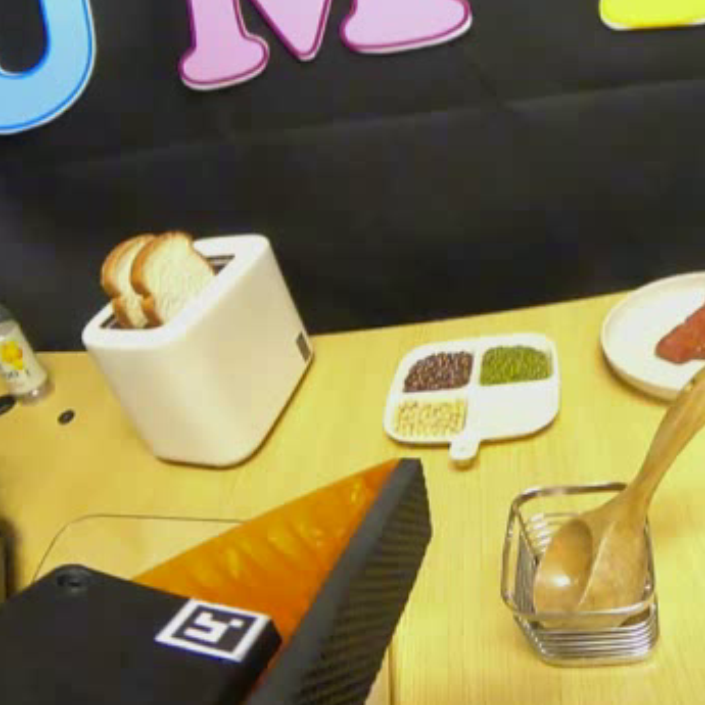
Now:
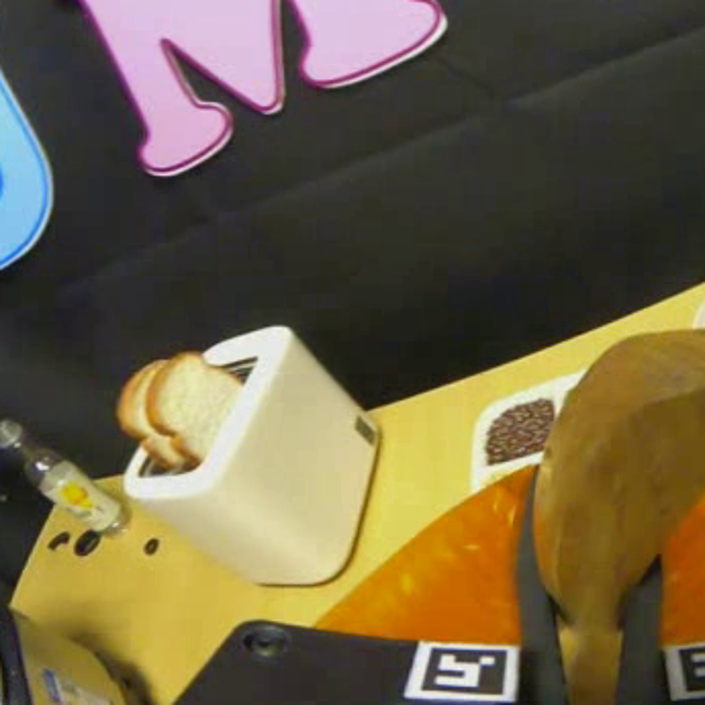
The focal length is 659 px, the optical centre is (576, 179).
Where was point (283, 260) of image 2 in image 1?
[270, 188]
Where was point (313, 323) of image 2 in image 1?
[282, 248]
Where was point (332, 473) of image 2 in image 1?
[266, 371]
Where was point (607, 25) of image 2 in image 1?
[603, 58]
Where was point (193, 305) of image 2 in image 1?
[176, 210]
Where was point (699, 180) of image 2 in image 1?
[643, 209]
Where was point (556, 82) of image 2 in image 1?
[546, 96]
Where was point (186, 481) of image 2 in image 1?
[147, 336]
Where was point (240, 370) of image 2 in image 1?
[216, 263]
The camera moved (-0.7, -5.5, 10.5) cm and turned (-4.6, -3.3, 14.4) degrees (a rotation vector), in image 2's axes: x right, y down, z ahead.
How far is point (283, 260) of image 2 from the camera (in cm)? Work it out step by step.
Same point in image 1: (270, 188)
Lens distortion: too large to triangulate
Estimated depth: about 65.1 cm
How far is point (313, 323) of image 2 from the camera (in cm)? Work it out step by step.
Same point in image 1: (282, 248)
Lens distortion: too large to triangulate
Estimated depth: about 68.2 cm
